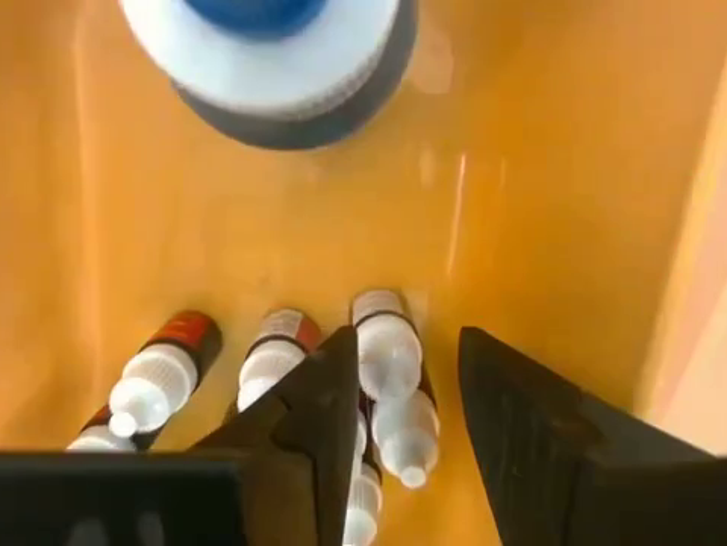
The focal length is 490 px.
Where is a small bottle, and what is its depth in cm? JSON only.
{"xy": [165, 370], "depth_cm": 12.2}
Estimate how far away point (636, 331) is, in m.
0.081
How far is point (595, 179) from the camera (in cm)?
9.1
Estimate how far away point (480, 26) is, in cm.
12.8
